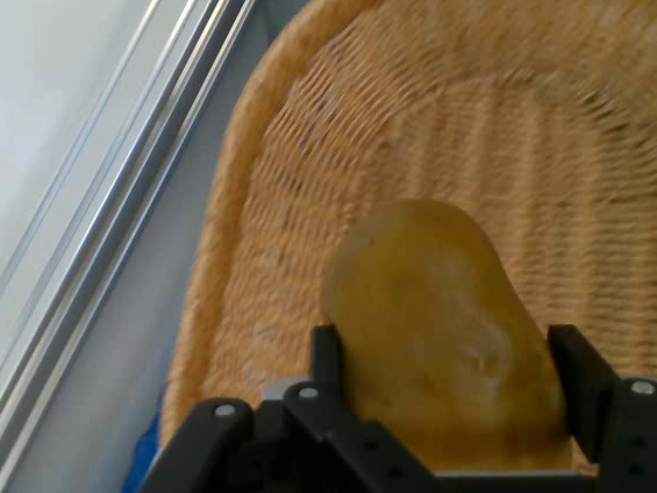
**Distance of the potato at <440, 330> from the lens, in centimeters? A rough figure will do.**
16 centimeters

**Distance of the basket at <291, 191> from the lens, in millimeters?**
390 millimeters

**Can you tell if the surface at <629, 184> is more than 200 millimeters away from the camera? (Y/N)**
Y

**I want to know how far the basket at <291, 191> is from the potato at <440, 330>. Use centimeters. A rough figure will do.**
24 centimeters

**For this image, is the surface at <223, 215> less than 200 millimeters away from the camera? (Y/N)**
N

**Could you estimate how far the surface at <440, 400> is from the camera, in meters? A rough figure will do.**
0.15 meters

